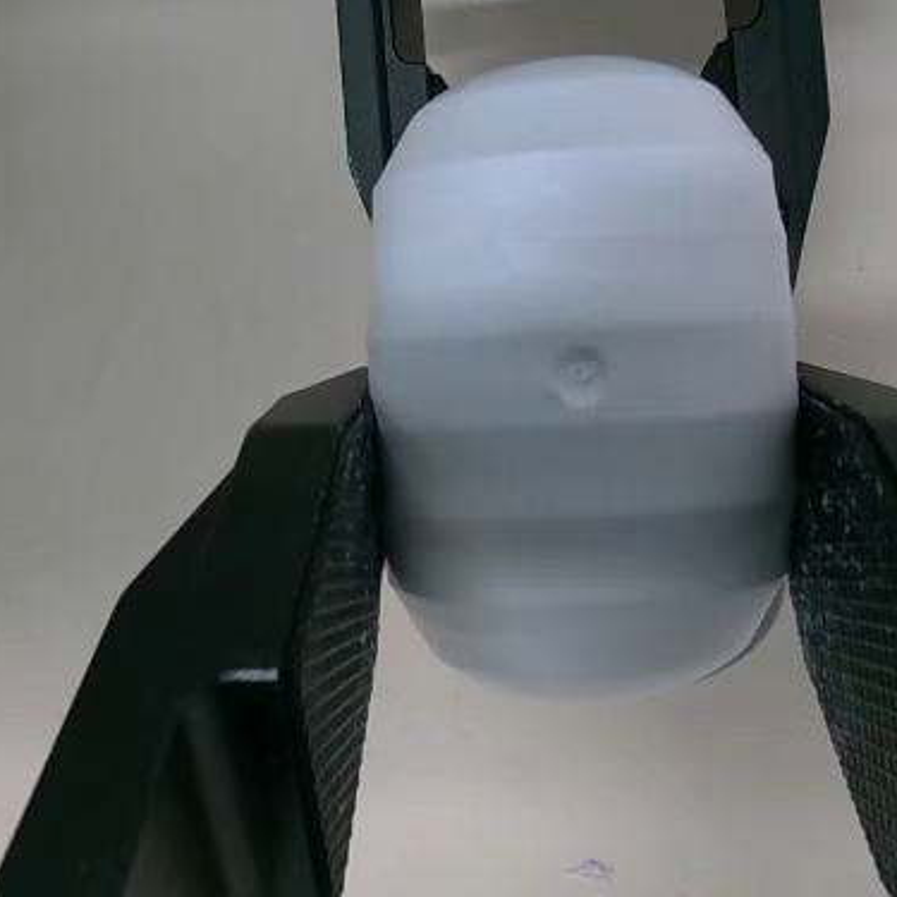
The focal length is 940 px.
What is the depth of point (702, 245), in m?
0.081
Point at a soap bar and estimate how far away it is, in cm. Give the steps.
Location: (582, 340)
Edge pixels: (371, 376), (795, 376)
Span in the image = 795 - 371 = 424 px
Actual span: about 3.9 cm
Depth = focal length * actual span / span in the image = 940 * 3.9 / 424 = 8.6 cm
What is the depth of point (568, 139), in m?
0.083
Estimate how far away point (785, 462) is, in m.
0.086
